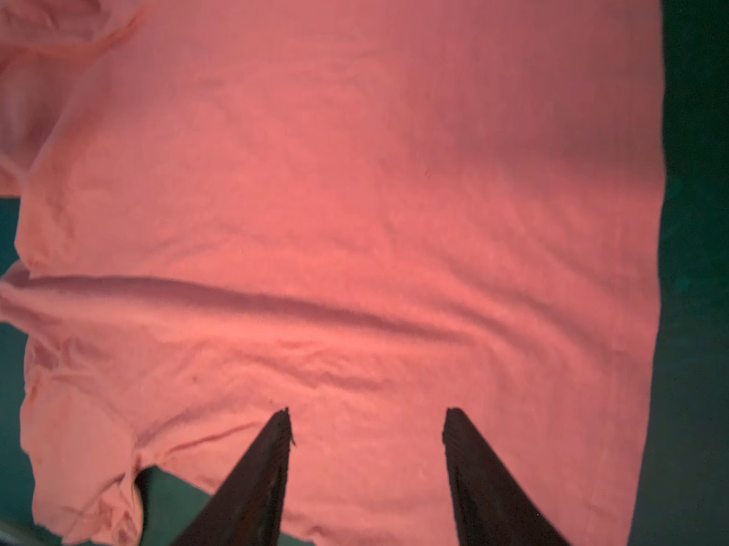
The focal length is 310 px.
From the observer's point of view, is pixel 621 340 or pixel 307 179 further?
pixel 307 179

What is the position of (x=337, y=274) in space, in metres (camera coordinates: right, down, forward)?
(-0.021, 0.000, 0.242)

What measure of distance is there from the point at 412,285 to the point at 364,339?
5.4 cm

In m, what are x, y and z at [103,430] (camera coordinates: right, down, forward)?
(-0.286, 0.161, 0.336)

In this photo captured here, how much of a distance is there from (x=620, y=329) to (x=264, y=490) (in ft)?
0.70

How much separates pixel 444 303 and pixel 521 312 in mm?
49

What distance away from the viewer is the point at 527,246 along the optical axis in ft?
0.66

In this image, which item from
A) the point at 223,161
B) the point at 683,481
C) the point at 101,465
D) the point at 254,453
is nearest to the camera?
the point at 254,453

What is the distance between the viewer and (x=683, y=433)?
186 mm

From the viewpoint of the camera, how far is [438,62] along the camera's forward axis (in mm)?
211

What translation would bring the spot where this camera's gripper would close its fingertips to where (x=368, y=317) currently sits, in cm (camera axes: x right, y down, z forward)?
(0.6, -1.5, 14.0)

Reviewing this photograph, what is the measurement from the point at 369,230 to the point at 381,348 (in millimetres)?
84

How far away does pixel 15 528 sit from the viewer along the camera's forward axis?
409 millimetres

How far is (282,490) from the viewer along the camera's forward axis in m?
0.09

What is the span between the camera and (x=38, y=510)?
15.29 inches

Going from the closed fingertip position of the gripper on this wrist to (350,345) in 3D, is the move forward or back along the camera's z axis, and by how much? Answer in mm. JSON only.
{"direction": "forward", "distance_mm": 146}

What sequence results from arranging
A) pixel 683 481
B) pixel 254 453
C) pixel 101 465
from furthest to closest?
pixel 101 465 > pixel 683 481 > pixel 254 453

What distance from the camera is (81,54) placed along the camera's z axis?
306 mm

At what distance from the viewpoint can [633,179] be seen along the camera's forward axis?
0.602 ft

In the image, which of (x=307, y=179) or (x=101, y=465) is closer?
(x=307, y=179)

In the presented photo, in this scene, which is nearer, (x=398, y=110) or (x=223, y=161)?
(x=398, y=110)

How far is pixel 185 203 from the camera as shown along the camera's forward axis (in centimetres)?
28.5

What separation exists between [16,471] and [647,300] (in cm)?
69.9

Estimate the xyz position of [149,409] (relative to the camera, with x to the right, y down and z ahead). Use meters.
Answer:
(-0.221, 0.130, 0.315)

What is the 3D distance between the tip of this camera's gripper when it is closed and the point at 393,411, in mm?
150

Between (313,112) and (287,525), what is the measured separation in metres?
0.33

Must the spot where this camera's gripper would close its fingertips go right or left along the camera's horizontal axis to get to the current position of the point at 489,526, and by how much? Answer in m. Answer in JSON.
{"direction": "right", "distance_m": 0.029}
